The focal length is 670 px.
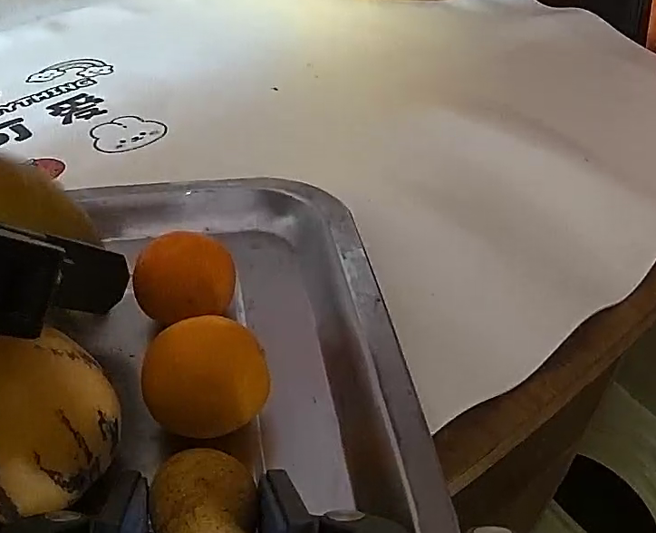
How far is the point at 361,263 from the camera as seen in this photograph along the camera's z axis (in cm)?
23.4

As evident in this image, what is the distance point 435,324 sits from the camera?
0.237 meters

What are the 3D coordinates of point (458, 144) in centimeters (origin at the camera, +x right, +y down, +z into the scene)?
(6.9, -6.3, 34.5)

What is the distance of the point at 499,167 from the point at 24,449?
0.851 ft

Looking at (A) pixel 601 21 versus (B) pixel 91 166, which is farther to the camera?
(A) pixel 601 21

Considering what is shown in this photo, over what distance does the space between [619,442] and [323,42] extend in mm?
472

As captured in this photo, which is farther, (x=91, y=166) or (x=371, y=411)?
(x=91, y=166)

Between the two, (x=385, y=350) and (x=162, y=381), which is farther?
(x=385, y=350)

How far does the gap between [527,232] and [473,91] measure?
15.1cm

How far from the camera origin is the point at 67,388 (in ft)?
0.491

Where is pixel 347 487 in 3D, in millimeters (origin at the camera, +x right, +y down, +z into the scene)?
(6, 59, 176)

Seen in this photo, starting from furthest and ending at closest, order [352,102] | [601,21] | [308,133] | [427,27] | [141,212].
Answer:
[601,21]
[427,27]
[352,102]
[308,133]
[141,212]

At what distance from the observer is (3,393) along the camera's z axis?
138 millimetres

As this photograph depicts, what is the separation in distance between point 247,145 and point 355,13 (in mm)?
235

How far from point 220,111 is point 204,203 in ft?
0.377

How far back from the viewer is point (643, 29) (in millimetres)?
728

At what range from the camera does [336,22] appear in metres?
0.497

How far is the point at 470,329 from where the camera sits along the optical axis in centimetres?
23.5

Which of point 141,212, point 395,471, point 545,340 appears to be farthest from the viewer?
point 141,212

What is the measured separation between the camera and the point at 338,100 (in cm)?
38.2

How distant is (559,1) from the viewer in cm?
74.7

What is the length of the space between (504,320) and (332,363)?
70 millimetres

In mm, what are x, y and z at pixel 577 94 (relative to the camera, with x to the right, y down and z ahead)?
(166, -112, 413)
